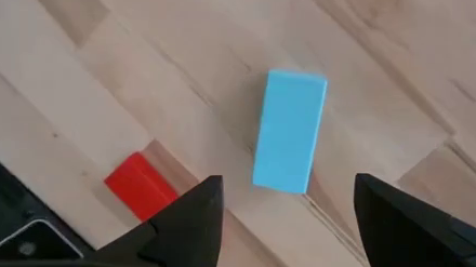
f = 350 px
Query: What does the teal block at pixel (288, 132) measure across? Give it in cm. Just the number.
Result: 3.0
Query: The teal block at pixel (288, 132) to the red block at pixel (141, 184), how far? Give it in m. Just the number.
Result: 0.099
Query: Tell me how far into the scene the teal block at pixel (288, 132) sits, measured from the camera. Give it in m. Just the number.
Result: 0.179
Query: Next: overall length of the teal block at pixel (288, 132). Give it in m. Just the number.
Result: 0.063
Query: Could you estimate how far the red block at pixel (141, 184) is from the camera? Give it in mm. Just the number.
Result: 214
